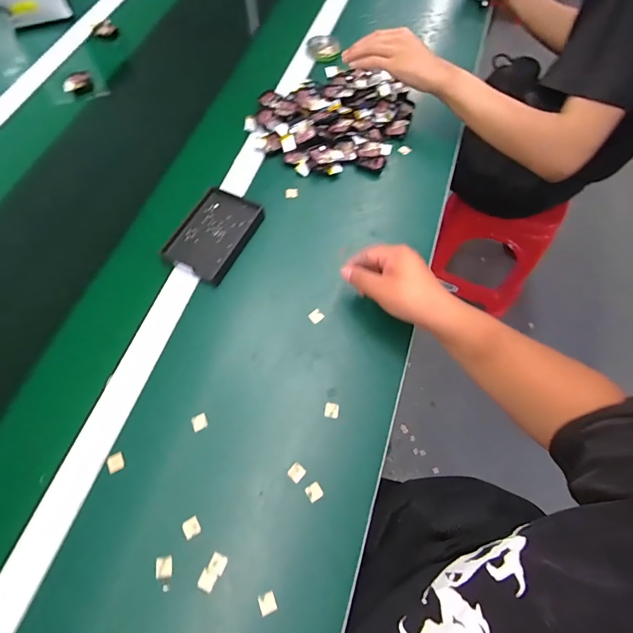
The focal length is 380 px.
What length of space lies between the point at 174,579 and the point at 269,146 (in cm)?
59.4

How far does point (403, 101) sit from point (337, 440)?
0.59 m

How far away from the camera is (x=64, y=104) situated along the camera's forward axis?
2.240 feet

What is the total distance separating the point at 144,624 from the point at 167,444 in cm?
16.6

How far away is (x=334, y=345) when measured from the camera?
496 mm

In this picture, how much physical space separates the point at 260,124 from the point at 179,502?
571 mm

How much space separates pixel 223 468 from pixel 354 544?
0.17 m

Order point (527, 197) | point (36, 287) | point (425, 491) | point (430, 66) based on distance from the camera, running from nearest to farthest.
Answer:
1. point (425, 491)
2. point (430, 66)
3. point (36, 287)
4. point (527, 197)

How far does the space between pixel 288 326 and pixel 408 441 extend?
0.81 metres

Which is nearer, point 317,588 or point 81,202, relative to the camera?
point 317,588

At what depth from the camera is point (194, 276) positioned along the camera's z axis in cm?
52.4

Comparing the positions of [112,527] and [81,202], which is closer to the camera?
[112,527]

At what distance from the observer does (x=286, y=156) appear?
610 millimetres

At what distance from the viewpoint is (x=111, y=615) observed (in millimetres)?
370

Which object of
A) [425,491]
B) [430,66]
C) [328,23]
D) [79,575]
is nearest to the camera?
[79,575]

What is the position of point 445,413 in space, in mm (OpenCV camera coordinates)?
(406, 306, 1198)

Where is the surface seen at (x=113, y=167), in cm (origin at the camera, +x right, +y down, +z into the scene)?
(-40.7, -29.8, 76.3)

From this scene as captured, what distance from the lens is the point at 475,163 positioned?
0.88 meters

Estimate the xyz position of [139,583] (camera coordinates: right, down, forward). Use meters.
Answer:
(-0.177, 0.267, 0.380)

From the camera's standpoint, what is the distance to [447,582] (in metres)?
0.30

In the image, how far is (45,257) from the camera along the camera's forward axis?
0.67 meters

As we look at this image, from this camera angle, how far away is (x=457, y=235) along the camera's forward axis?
1.15 m
